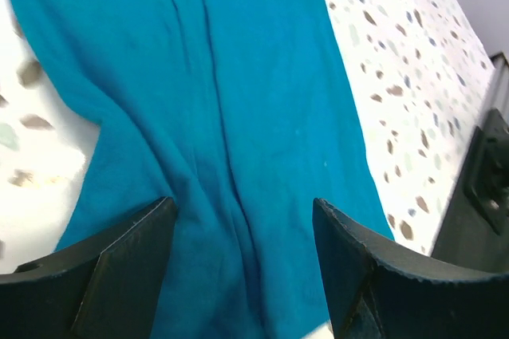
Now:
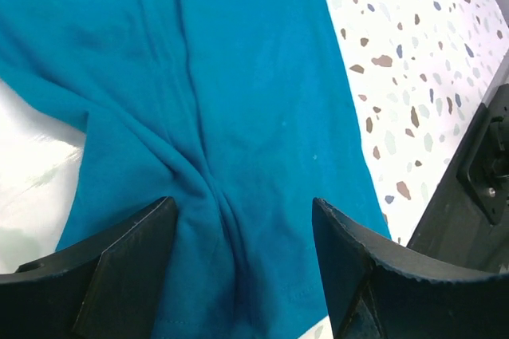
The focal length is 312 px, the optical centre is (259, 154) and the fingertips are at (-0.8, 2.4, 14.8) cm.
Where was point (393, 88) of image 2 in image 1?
[406, 114]
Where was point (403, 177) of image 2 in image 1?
[420, 192]
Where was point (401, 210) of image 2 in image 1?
[422, 222]
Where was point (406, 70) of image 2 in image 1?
[414, 98]
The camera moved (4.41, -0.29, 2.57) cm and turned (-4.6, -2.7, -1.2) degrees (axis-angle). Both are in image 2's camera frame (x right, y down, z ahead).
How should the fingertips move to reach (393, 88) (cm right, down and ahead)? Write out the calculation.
Same point in image 1: (406, 114)
Lens distortion: small
With the camera's turn undone = (406, 114) rotated by (4.6, 2.7, 1.2) degrees = (428, 90)
Parallax in x = 428 − 393 = 35 px
Pixels from centre = 428 − 259 = 169 px
Depth = (focal length × move right − pixels from centre × move ahead) ÷ parallax = (312 × 4.41 − 169 × 2.57) ÷ 35 = (1375.92 − 434.33) ÷ 35 = 941.59 ÷ 35 = 26.9 cm
Right of the camera = (x − centre x) × depth ÷ focal length = (393 − 259) × 26.9 ÷ 312 = 11.6 cm
Down from the camera = (y − centre y) × depth ÷ focal length = (88 − 154) × 26.9 ÷ 312 = -5.7 cm
From the fingertips = (right, down, depth) − fingertips = (11.6, -5.7, 26.9) − (-0.8, 2.4, 14.8) = (12.4, -8.1, 12.1) cm
Between the fingers? no
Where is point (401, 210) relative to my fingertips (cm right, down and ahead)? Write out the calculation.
Same point in image 1: (422, 222)
Lens distortion: small
With the camera's turn undone = (422, 222) rotated by (4.6, 2.7, 1.2) degrees = (437, 201)
Parallax in x = 437 − 401 = 36 px
Pixels from centre = 437 − 259 = 178 px
Depth = (focal length × move right − pixels from centre × move ahead) ÷ parallax = (312 × 4.41 − 178 × 2.57) ÷ 36 = (1375.92 − 457.46) ÷ 36 = 918.46 ÷ 36 = 25.5 cm
Right of the camera ≈ 11.8 cm
Down from the camera ≈ 4.7 cm
From the fingertips = (right, down, depth) − fingertips = (11.8, 4.7, 25.5) − (-0.8, 2.4, 14.8) = (12.6, 2.3, 10.7) cm
Between the fingers? no
